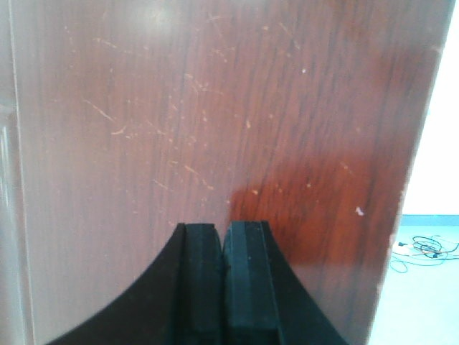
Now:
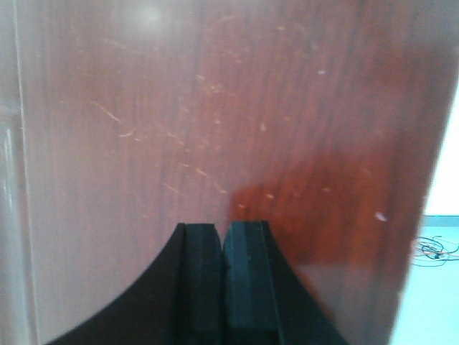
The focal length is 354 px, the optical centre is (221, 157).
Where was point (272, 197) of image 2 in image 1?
[258, 193]
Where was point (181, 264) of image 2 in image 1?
on the gripper
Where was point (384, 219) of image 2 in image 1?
[364, 213]
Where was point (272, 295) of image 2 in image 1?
on the gripper
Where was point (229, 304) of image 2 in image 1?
on the gripper
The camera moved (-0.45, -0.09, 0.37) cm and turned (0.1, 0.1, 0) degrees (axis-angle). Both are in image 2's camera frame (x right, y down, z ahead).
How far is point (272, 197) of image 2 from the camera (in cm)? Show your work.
Same point in image 1: (258, 193)
Lens distortion: small
With the camera's turn undone = (258, 193) rotated by (-0.1, -0.1, 0) degrees = (257, 194)
Disparity in x = 257 - 272 = -15 px
Pixels from centre = 257 - 221 = 36 px
Depth = (focal length * move right - pixels from centre * move ahead) / disparity = (354 * (-0.45) - 36 * 0.37) / (-15) = (-159.3 - 13.32) / (-15) = -172.62 / (-15) = 11.5 cm
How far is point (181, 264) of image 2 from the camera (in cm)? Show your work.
Same point in image 1: it moves with the camera, so can't triangulate
Depth: about 8.9 cm
